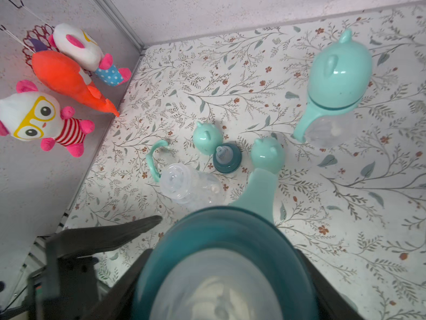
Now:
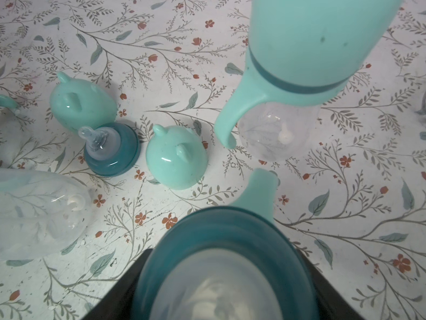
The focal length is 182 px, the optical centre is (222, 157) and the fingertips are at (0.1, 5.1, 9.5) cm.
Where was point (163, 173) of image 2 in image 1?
[263, 164]
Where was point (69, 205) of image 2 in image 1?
[213, 190]
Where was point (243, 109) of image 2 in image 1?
[309, 122]
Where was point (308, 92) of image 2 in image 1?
[339, 111]
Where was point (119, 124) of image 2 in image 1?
[227, 143]
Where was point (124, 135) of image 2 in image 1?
[233, 148]
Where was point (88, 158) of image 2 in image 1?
[217, 164]
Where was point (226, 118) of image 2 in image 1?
[301, 127]
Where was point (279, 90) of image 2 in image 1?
[326, 110]
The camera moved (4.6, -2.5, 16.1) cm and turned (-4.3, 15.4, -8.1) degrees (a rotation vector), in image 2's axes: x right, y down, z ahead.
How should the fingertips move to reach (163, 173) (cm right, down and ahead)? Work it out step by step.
In image 1: (263, 164)
Lens distortion: small
With the camera's turn undone = (263, 164) rotated by (4.3, -15.4, 8.1) degrees = (213, 152)
Shift in x = 213 - 163 = 50 px
Pixels from centre = 213 - 222 = -9 px
Depth = (focal length * move right - pixels from centre * move ahead) / shift = (182 * 4.6 - (-9) * 16.1) / 50 = (837.2 - (-144.9)) / 50 = 982.1 / 50 = 19.6 cm
Right of the camera = (x - centre x) * depth / focal length = (163 - 222) * 19.6 / 182 = -6.4 cm
Down from the camera = (y - centre y) * depth / focal length = (173 - 157) * 19.6 / 182 = 1.7 cm
Offset = (right, down, depth) - fingertips = (-6.4, 1.7, 19.6) - (0.1, 5.1, 9.5) = (-6.5, -3.4, 10.1) cm
Between the fingers? no
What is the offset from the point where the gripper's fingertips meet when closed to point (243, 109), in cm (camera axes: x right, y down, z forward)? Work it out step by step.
In image 1: (309, 122)
Lens distortion: small
With the camera's turn undone = (309, 122) rotated by (4.3, -15.4, 8.1) degrees = (260, 120)
Shift in x = 260 - 243 = 17 px
Pixels from centre = 260 - 222 = 38 px
Depth = (focal length * move right - pixels from centre * move ahead) / shift = (182 * 4.6 - 38 * 16.1) / 17 = (837.2 - 611.8) / 17 = 225.4 / 17 = 13.3 cm
Right of the camera: about 1.6 cm
Down from the camera: about -3.3 cm
Offset = (right, down, depth) - fingertips = (1.6, -3.3, 13.3) - (0.1, 5.1, 9.5) = (1.5, -8.4, 3.8) cm
Between the fingers? no
